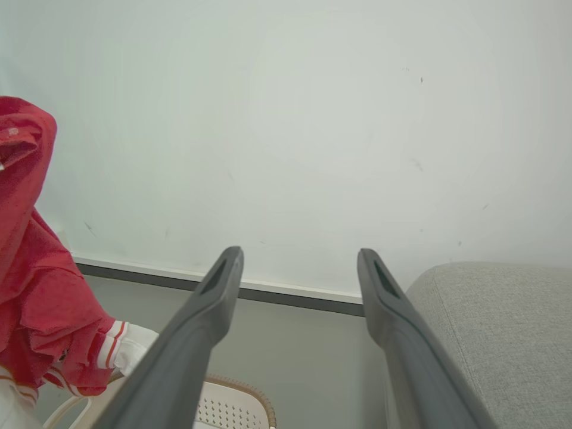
Query: Looking at this photo, what's the depth of the point at (x=497, y=103), in centimetres? Round it. Answer in a sentence.
Result: The point at (x=497, y=103) lies at roughly 53 centimetres from the camera.
Query: Which one is less deep in the scene, the point at (x=142, y=279) or the point at (x=351, y=159)? Answer in a sentence.
Result: Measured from the camera, the closer of the point at (x=142, y=279) and the point at (x=351, y=159) is the point at (x=351, y=159).
Query: Report the depth value at the point at (x=177, y=28). (in centimetres) Round it. Answer in a sentence.
Result: Seen from the camera, the point at (x=177, y=28) lies at a depth of 63 centimetres.
